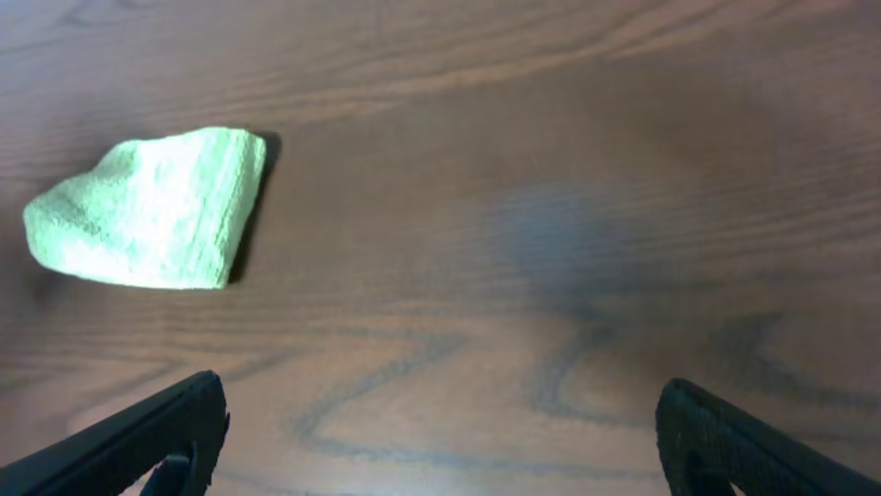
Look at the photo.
Is the light green cloth at pixel x=135, y=225 to the gripper's left or to its right? Answer in a sentence. Measured against the claw, the light green cloth at pixel x=135, y=225 lies left.
The light green cloth at pixel x=135, y=225 — how far ahead of the fingertips along the approach axis? Answer in a sentence. Counting only the direction the gripper points, the light green cloth at pixel x=135, y=225 is ahead of the jaw tips by 21.3 cm.
